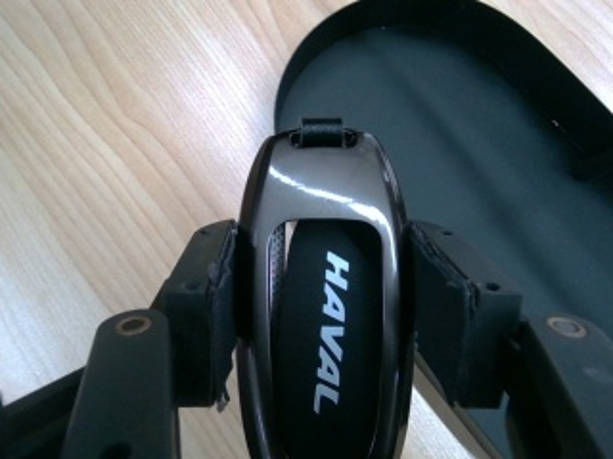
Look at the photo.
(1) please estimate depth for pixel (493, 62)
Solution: ~25.0 centimeters
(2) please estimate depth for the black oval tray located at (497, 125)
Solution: ~24.4 centimeters
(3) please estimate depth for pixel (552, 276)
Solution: ~22.8 centimeters
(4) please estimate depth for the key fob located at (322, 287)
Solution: ~9.0 centimeters
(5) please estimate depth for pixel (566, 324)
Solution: ~6.9 centimeters
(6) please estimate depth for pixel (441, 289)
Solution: ~8.0 centimeters
